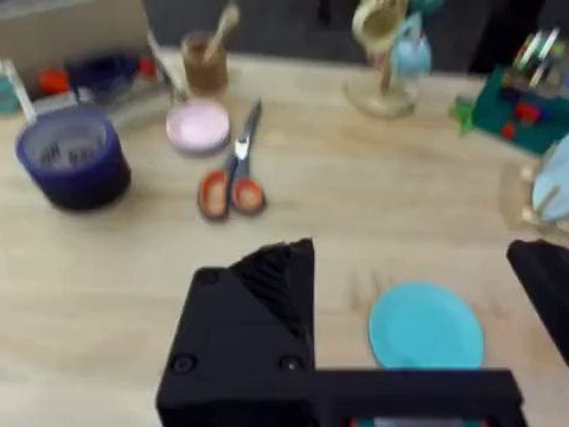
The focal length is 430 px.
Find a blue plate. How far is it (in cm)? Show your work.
Position in the image: (424, 330)
Edges: (369, 324), (479, 324)
Span in pixels = 479 - 369 = 110 px
True span ≈ 11.3 cm
Depth = focal length · true span / span in pixels = 430 · 11.3 / 110 = 44.2 cm
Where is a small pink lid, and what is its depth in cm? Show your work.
Position in the image: (197, 123)
Edges: (166, 127), (229, 127)
Span in pixels = 229 - 166 = 63 px
True span ≈ 8.0 cm
Depth = focal length · true span / span in pixels = 430 · 8.0 / 63 = 54.6 cm
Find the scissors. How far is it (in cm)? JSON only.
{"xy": [229, 189], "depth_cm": 50.7}
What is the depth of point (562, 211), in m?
0.471
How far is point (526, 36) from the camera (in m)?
1.443
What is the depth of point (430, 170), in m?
0.563
